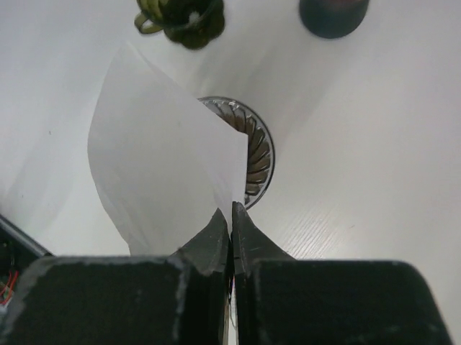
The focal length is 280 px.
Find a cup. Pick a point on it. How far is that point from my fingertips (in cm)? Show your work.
Where the fingertips would meet: at (231, 206), depth ≈ 14.9 cm
Cup: at (191, 23), depth ≈ 33.3 cm
Forward = object depth − fingertip depth = 33.3 − 14.9 = 18.4 cm
Right of the fingertips ≈ -4.9 cm
Down from the fingertips ≈ -19.7 cm
Distance = √(forward² + right² + down²) = √(18.4² + (-4.9)² + (-19.7)²) = 27.4 cm
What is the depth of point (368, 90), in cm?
38.2
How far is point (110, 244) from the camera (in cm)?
44.5
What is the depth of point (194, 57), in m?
0.412
